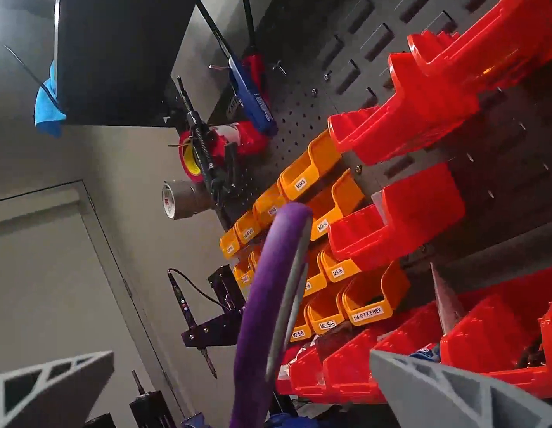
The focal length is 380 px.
- Along the viewing direction, how far away is the point at (447, 111)?
Options: 57.5 cm | 23.9 cm | 89.1 cm | 37.1 cm
- 37.1 cm
- Checking: how far is the point at (106, 102) from my camera right now?
Options: 94.2 cm | 52.6 cm | 29.4 cm
- 94.2 cm
- Range to the point at (524, 20)?
Options: 39.9 cm | 26.5 cm
- 26.5 cm
- depth from camera for the point at (324, 65)
Options: 29.4 cm | 61.6 cm | 14.1 cm
- 61.6 cm
- I want to know how far the point at (381, 346) is from the camera.
Options: 44.4 cm | 22.7 cm | 86.8 cm | 11.6 cm
- 44.4 cm
- Camera distance of the point at (132, 189)?
Options: 188.6 cm | 275.2 cm | 129.2 cm | 401.6 cm
- 188.6 cm
- Please tell me the depth of the point at (32, 265) as seen from the camera.
Options: 209.8 cm | 118.4 cm
- 209.8 cm
